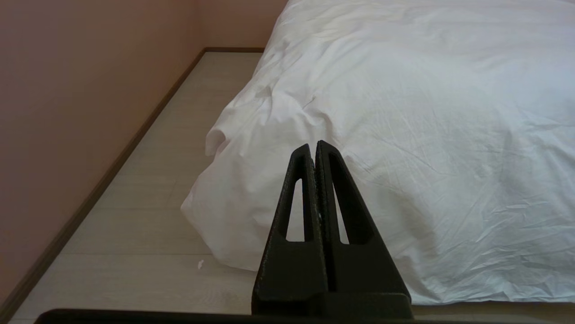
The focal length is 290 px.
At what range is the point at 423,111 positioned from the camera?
0.507 meters

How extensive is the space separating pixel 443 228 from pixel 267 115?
1.223ft

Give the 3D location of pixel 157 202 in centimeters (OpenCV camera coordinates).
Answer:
(-48.2, 13.9, 107.9)

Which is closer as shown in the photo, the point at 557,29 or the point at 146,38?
the point at 557,29

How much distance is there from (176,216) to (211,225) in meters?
0.473

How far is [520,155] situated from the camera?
1.651ft

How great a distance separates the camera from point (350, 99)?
51.7 centimetres

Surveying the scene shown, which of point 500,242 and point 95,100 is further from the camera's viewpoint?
point 95,100

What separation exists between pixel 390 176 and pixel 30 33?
105.7 centimetres

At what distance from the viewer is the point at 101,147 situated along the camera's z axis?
3.766 ft

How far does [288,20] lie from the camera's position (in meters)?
0.931

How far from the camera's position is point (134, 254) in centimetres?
90.9

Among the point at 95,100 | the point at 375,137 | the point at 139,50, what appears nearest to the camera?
the point at 375,137

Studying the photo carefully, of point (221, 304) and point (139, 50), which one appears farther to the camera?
point (139, 50)

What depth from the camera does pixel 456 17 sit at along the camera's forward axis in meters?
0.909

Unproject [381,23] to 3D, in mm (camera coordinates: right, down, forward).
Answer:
(252, -382, 788)

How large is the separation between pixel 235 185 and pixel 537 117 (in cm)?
54.9

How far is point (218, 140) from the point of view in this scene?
1.904ft

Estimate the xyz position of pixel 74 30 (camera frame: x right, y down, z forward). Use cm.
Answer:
(-74.0, -46.6, 100.9)

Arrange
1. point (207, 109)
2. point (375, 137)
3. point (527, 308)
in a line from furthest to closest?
point (207, 109)
point (527, 308)
point (375, 137)

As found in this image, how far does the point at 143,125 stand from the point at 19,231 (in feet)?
2.520

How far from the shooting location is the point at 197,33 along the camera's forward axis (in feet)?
7.690

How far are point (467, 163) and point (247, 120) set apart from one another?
394 mm
